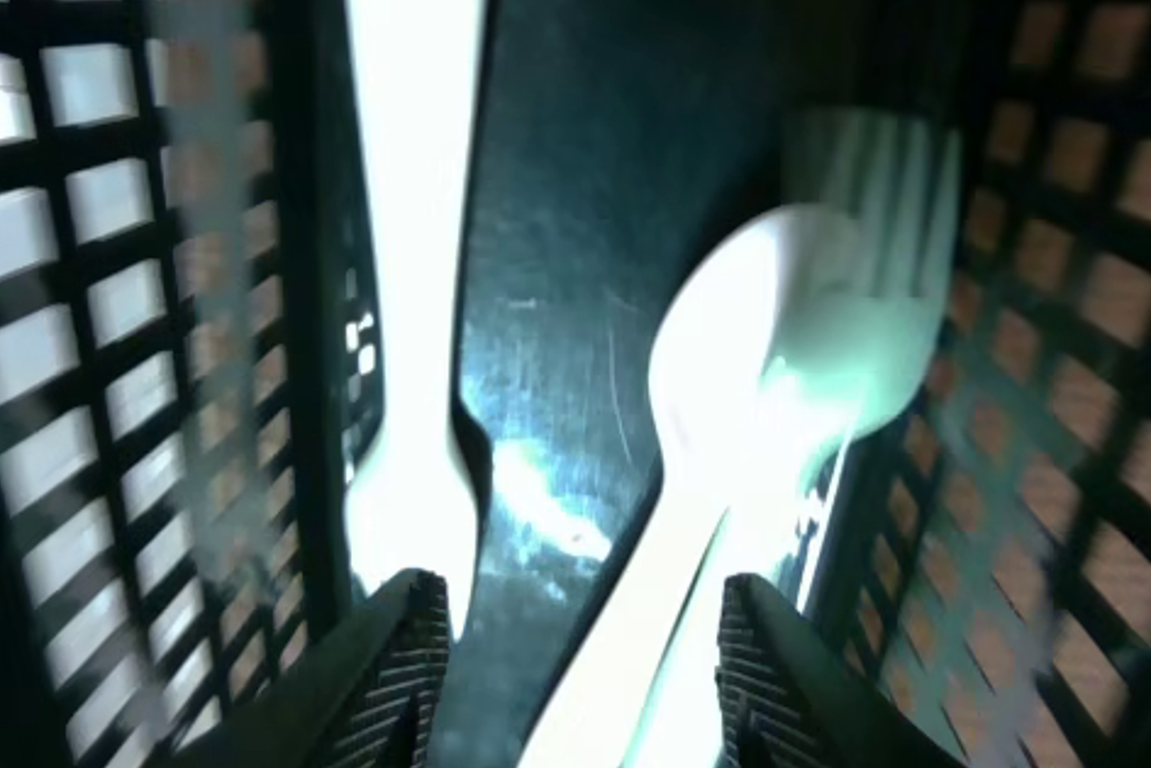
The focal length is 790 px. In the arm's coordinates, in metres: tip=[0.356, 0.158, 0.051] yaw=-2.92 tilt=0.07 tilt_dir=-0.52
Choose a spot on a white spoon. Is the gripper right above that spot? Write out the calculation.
White spoon: at (718, 366)
Going straight down, the gripper lands at: (595, 412)
Gap right in the picture ≈ 0.021 m
Gap up in the picture ≈ 0.015 m
Picture right, in the arm's axes = (cos(yaw), sin(yaw)) = (cos(-2.92), sin(-2.92)) = (-0.976, -0.220)
Picture up, in the arm's axes = (-sin(yaw), cos(yaw)) = (0.220, -0.976)
Move = gap right × picture right + gap up × picture up = 0.021 × (-0.976, -0.220) + 0.015 × (0.220, -0.976) = (-0.017, -0.019) m
Target = tip + move = (0.356, 0.158) + (-0.017, -0.019) = (0.339, 0.139) m
Distance to move = √((-0.017)² + (-0.019)²) = 0.025 m
Lined up (within 0.02 m)? 0.025 ≥ 0.02, so no
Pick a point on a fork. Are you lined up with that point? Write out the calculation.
Fork: at (893, 164)
Going straight down, the gripper lands at: (595, 412)
Gap right in the picture ≈ 0.046 m
Gap up in the picture ≈ 0.048 m
Picture right, in the arm's axes = (cos(yaw), sin(yaw)) = (cos(-2.92), sin(-2.92)) = (-0.976, -0.220)
Picture up, in the arm's axes = (-sin(yaw), cos(yaw)) = (0.220, -0.976)
Move = gap right × picture right + gap up × picture up = 0.046 × (-0.976, -0.220) + 0.048 × (0.220, -0.976) = (-0.034, -0.057) m
Target = tip + move = (0.356, 0.158) + (-0.034, -0.057) = (0.322, 0.101) m
Distance to move = √((-0.034)² + (-0.057)²) = 0.066 m
Lined up (within 0.02 m)? 0.066 ≥ 0.02, so no
